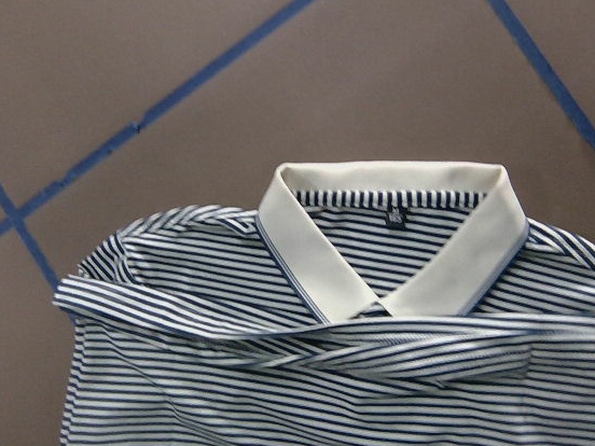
If I'm looking through this camera, how far away is the spot at pixel <241, 442> in cm? Just the number.
35.9
How much distance lies between the spot at pixel <302, 159> and the spot at pixel <554, 239>, point to point in cm? Just the number.
18.3
Camera-to-spot at pixel <302, 159> range in cm? Just the number.
36.9
